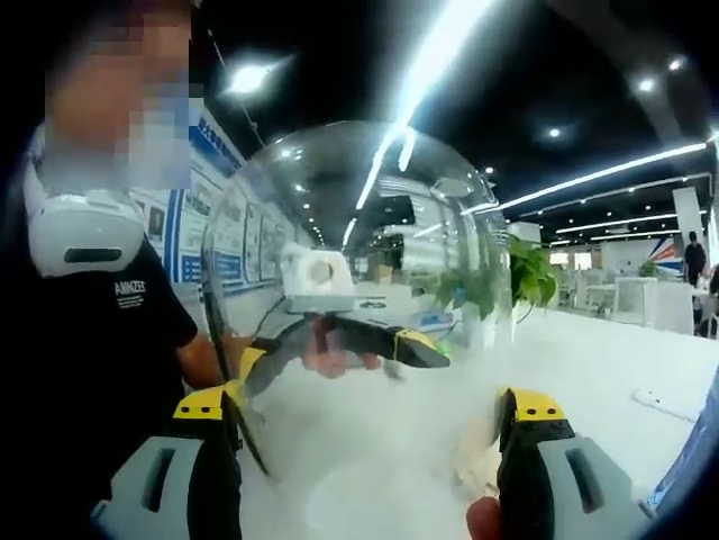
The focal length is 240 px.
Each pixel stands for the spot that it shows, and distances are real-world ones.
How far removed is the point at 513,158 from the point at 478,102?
1.195 metres

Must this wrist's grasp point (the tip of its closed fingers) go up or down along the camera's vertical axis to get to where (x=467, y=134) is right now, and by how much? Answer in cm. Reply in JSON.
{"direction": "up", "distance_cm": 184.2}

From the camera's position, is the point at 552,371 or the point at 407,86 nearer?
the point at 552,371

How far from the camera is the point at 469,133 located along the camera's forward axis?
94.20 inches

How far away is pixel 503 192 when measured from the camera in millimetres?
3634

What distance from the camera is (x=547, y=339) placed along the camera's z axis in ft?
1.774

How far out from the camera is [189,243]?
1.556m

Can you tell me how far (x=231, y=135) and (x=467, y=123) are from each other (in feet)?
9.085

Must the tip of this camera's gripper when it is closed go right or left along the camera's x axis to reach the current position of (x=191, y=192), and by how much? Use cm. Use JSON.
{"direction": "left", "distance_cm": 152.9}

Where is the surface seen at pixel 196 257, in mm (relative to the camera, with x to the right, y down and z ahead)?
(-1515, -170, 1670)

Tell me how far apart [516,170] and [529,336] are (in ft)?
11.264

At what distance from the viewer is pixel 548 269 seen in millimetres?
445

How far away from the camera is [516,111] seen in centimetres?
177.5

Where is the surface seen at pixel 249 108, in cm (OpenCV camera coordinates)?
(-142.3, -199.9, 203.6)

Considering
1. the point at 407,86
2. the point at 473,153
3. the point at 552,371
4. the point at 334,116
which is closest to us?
the point at 552,371

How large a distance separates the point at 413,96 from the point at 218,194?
7.498 feet

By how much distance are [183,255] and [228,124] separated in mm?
1596

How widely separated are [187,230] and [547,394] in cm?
225.6

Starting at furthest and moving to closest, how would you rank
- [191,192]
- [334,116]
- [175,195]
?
[334,116]
[191,192]
[175,195]

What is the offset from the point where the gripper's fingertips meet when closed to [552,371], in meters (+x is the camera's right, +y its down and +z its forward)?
(0.358, 0.137, 0.219)

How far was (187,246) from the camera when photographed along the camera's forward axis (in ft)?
5.000

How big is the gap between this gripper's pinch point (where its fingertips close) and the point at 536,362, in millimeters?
473

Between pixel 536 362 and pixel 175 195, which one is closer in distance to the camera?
pixel 536 362

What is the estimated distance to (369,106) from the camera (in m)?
2.152

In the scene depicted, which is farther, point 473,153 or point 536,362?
point 473,153

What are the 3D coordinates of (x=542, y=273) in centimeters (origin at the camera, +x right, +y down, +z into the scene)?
(39.8, -0.6, 44.4)

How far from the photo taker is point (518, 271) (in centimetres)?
44.5
